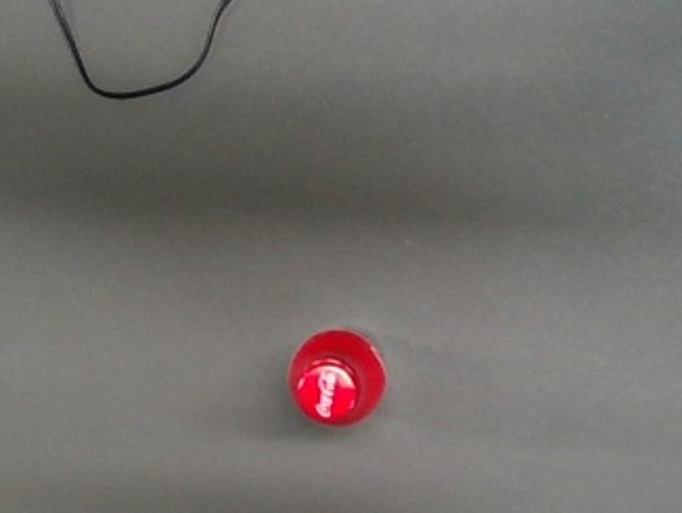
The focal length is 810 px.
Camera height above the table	53 cm
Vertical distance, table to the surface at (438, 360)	0 cm
